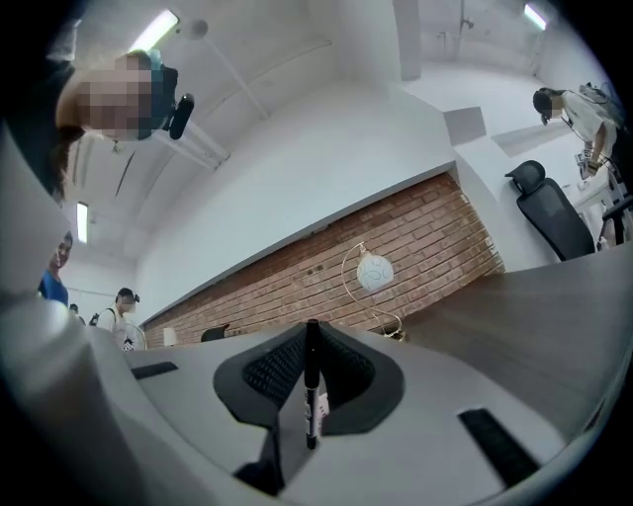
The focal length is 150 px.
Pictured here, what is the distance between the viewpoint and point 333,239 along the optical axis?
37.55 inches

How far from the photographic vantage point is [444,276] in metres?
0.677

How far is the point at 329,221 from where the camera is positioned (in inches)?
35.93

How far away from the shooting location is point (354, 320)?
79.3 centimetres

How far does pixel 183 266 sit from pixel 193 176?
4.608ft

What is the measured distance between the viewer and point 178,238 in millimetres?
1510

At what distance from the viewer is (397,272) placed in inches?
30.59

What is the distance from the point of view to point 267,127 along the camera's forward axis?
1367 mm

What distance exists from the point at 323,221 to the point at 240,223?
0.672 meters

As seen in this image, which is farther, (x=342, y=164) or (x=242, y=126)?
(x=242, y=126)

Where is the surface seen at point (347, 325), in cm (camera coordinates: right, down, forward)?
(18.0, 43.3, 79.7)

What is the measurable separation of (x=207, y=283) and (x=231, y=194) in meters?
0.840

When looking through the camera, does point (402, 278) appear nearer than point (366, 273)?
No

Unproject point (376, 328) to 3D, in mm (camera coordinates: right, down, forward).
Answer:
(328, 429, 732)

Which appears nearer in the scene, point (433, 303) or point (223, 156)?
point (433, 303)

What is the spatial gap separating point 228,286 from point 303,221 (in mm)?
883

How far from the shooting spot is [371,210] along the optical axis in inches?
35.85
